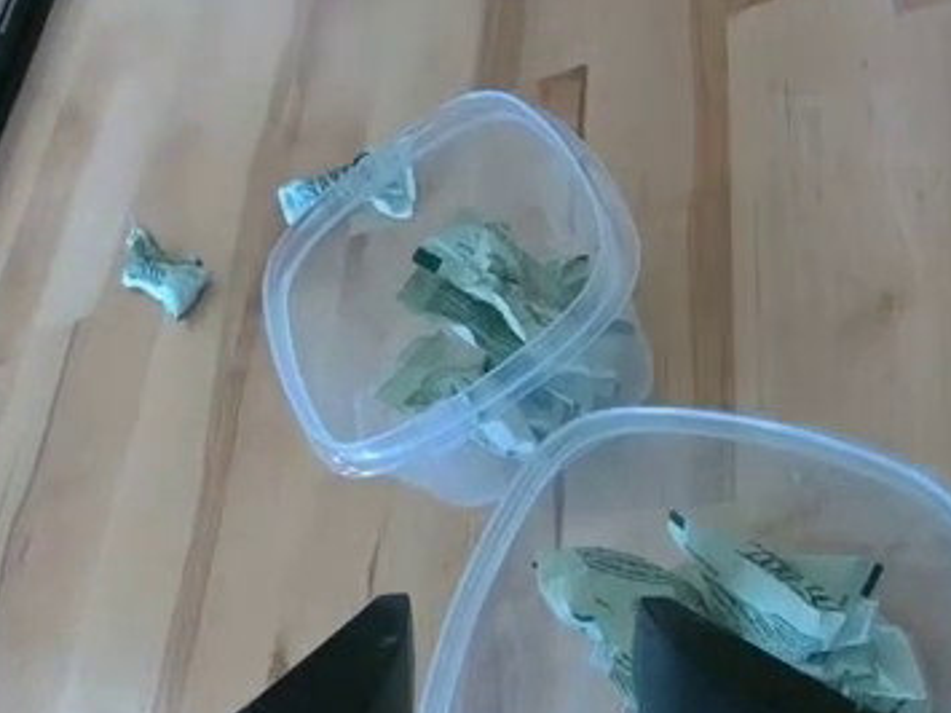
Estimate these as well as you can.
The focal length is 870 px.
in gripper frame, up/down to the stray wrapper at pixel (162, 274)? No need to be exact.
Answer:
up 17 millimeters
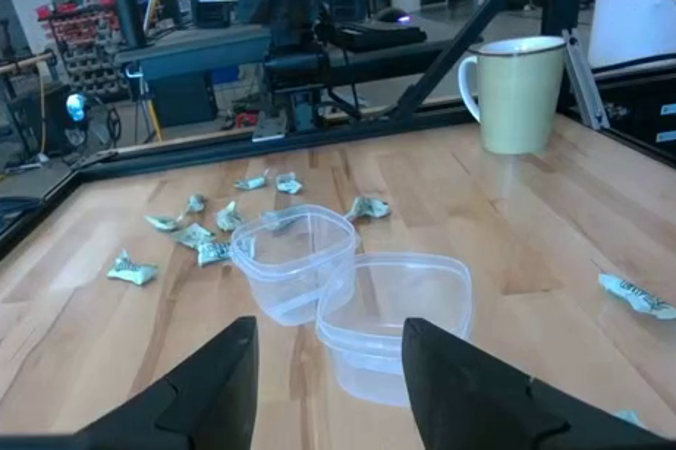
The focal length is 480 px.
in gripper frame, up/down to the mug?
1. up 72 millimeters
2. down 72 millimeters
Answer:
1
